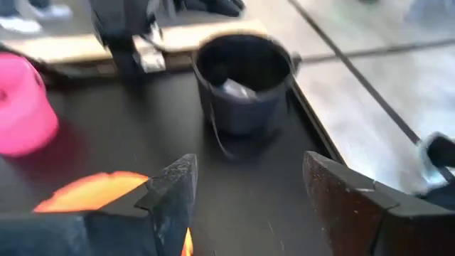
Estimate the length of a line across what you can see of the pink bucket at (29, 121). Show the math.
Real size: about 15.9 cm
Opposite edges: (29, 63), (29, 153)
Size in the image = 153 - 63 = 90 px
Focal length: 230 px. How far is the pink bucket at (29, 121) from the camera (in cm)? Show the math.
Depth = focal length * real size / size in the image = 230 * 15.9 / 90 = 40.6 cm
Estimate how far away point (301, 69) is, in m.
1.900
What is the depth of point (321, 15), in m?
2.482
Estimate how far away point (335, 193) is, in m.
0.078
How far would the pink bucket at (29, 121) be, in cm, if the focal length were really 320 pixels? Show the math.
Depth = focal length * real size / size in the image = 320 * 15.9 / 90 = 56.5 cm
